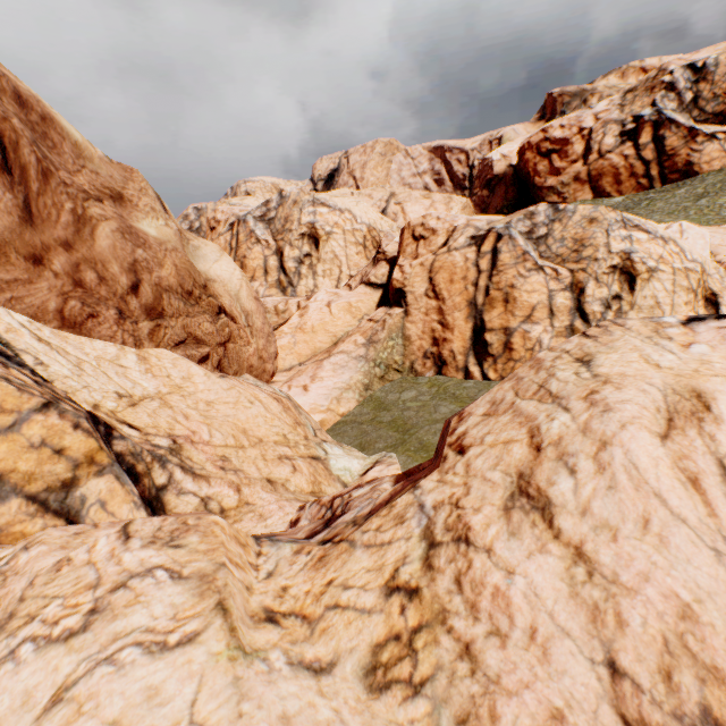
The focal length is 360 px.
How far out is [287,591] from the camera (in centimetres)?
301

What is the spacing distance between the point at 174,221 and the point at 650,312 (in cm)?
2070

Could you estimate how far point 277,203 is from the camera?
38031mm

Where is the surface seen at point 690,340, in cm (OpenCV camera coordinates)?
(304, -21, 337)

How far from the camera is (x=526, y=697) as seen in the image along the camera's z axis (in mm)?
2104

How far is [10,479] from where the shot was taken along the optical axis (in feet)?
14.6

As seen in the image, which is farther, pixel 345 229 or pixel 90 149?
pixel 345 229

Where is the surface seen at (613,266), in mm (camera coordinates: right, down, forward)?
(10971, -4254, 15922)

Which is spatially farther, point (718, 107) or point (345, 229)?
point (718, 107)

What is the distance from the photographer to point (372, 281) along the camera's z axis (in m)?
24.9

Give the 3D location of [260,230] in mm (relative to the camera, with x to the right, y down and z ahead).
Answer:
(-10314, -13277, 36469)

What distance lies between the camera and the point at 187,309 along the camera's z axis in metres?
12.5

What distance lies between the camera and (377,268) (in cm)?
2550

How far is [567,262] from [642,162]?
43050mm

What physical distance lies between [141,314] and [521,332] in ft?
48.5

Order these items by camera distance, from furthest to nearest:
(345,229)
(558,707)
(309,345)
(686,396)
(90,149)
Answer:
1. (345,229)
2. (309,345)
3. (90,149)
4. (686,396)
5. (558,707)

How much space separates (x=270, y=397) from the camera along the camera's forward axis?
12867 millimetres

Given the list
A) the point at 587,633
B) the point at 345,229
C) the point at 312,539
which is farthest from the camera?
the point at 345,229

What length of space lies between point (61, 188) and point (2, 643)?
35.1 feet

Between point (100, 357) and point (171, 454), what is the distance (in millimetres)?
3465

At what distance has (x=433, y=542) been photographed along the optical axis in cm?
289

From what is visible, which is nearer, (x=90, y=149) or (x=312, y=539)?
(x=312, y=539)

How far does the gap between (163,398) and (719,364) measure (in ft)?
34.4
